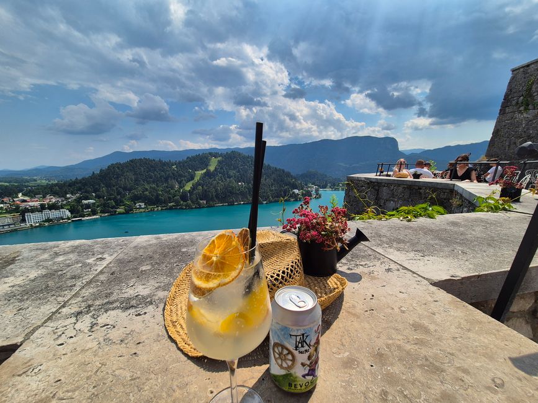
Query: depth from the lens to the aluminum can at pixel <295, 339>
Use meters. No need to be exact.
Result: 0.30 m
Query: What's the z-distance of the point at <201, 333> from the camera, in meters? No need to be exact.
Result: 0.27 m
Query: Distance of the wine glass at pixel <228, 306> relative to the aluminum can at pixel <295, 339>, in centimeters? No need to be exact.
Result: 9 cm
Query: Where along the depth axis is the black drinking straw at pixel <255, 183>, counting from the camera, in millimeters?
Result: 303 mm
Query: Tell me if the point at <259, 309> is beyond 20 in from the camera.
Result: no
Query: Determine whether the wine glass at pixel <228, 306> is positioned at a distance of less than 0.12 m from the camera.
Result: no
